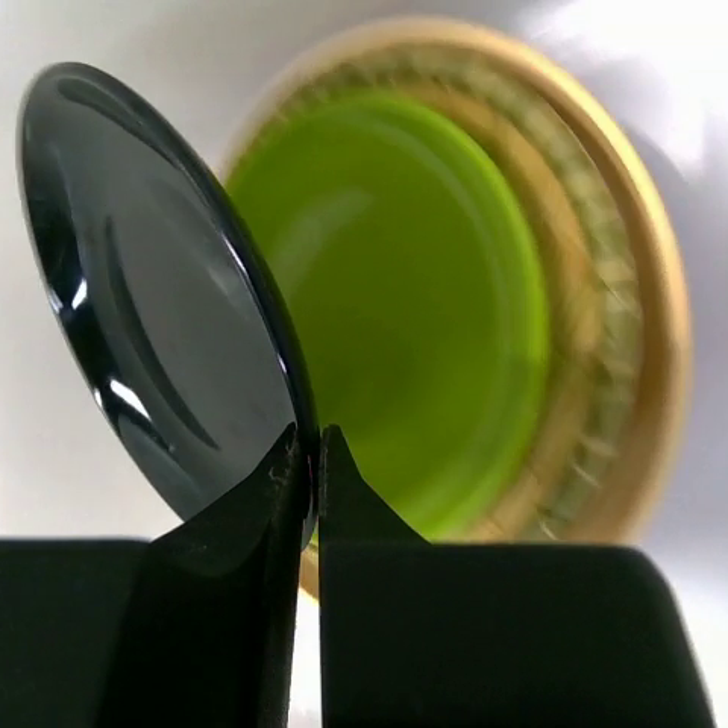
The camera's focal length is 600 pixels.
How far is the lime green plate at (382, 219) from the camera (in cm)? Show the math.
Physical span ≈ 13.3 cm
Edge pixels: (335, 100), (494, 497)
Span in pixels = √((494 - 335)² + (497 - 100)²) = 428 px
Distance from the camera = focal length × physical span / span in pixels = 600 × 13.3 / 428 = 18.6 cm
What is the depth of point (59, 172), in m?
0.17
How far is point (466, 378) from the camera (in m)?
0.17
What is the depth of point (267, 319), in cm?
13.7
